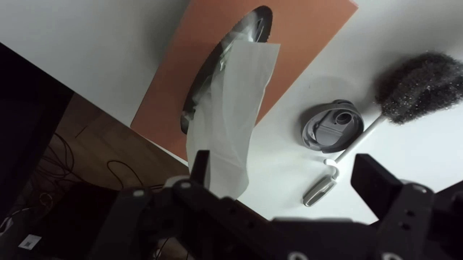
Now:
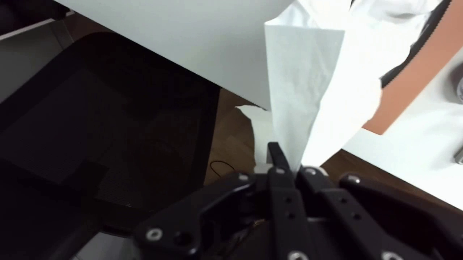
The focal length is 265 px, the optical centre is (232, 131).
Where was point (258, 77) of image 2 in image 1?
[107, 80]
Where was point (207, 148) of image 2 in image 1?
[35, 157]
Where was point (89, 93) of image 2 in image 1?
out of view
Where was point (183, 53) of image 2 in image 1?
[8, 29]
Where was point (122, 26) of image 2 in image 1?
out of view
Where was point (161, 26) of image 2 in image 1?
out of view
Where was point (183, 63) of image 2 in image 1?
[10, 43]
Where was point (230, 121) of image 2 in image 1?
hidden
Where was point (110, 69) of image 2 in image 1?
out of view
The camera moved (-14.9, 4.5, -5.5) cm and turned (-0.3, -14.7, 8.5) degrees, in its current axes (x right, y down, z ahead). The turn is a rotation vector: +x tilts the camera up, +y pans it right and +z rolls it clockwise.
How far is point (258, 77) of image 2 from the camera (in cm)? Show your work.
Same point in image 1: (107, 80)
Lens distortion: small
With the camera's turn undone = (107, 80) rotated by (0.3, 14.7, -8.5) degrees = (177, 96)
Parallax in x = 177 - 258 = -81 px
Pixels from centre = 177 - 232 = -55 px
Depth = (focal length × move right - pixels from centre × move ahead) / parallax = (265 × (-14.9) - (-55) × (-5.5)) / (-81) = (-3948.5 - 302.5) / (-81) = -4251 / (-81) = 52.5 cm
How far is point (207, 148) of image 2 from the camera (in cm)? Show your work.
Same point in image 1: (35, 157)
Lens distortion: small
With the camera's turn undone = (35, 157) rotated by (0.3, 14.7, -8.5) degrees = (130, 173)
Parallax in x = 130 - 207 = -77 px
Pixels from centre = 130 - 232 = -102 px
Depth = (focal length × move right - pixels from centre × move ahead) / parallax = (265 × (-14.9) - (-102) × (-5.5)) / (-77) = (-3948.5 - 561) / (-77) = -4509.5 / (-77) = 58.6 cm
